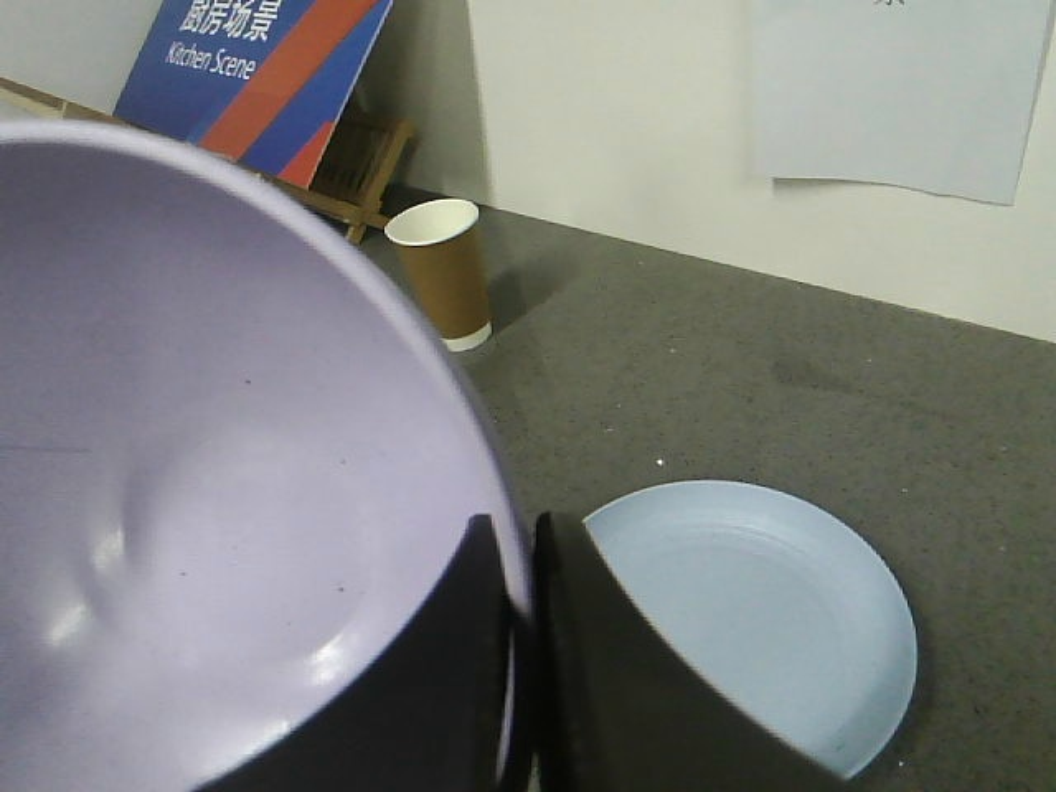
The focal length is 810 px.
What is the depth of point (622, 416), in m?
0.684
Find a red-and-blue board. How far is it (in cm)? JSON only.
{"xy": [240, 78], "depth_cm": 97.4}
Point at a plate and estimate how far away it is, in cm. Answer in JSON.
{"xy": [771, 598], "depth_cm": 50.6}
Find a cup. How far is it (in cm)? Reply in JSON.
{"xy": [434, 235], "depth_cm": 79.7}
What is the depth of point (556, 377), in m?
0.745
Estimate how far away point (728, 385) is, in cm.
69.3
